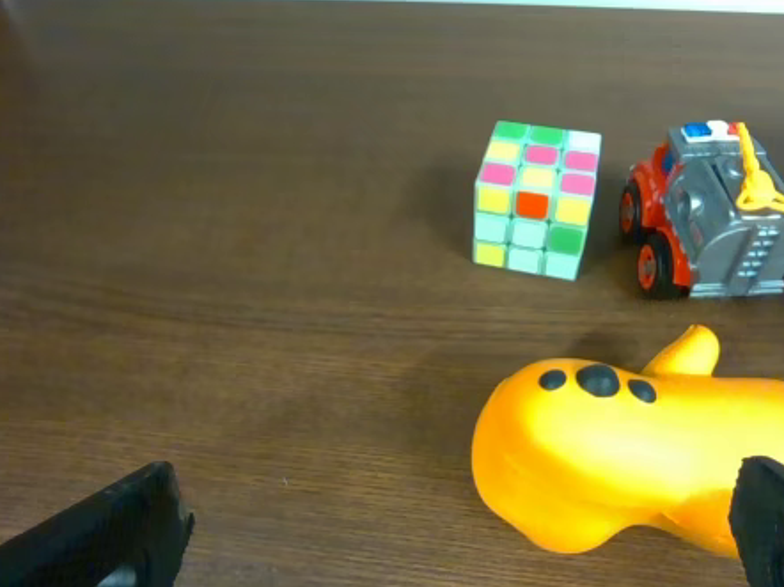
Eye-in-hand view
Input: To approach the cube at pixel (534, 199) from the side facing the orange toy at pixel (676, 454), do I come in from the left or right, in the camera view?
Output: right
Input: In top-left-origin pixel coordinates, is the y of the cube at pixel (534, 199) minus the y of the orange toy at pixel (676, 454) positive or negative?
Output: negative
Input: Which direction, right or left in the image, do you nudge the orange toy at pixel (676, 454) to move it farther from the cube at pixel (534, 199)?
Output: right
